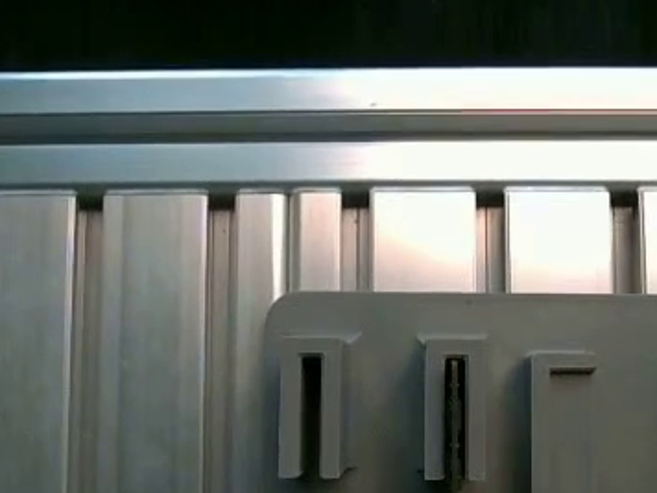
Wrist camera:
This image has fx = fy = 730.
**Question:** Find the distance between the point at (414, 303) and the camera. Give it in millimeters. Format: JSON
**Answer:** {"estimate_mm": 204}

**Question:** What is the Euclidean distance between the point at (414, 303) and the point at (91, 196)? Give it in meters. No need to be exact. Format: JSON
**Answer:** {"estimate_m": 0.10}

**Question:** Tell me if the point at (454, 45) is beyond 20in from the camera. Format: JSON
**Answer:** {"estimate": true}

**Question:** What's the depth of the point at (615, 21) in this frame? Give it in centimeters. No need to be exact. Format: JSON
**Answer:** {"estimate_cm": 103}

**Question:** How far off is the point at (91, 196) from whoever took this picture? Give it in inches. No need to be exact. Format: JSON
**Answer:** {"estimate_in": 9}

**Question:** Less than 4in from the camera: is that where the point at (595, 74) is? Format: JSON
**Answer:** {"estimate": false}

